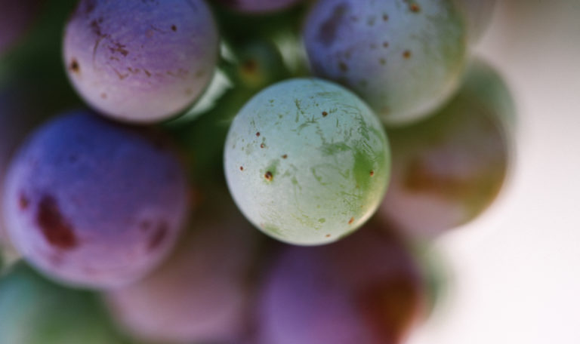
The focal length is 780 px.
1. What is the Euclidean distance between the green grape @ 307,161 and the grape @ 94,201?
21 millimetres
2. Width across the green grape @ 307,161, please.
11 millimetres
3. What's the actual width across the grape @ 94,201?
14 millimetres
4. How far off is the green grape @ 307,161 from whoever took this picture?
52 millimetres
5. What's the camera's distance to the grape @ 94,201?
64 millimetres
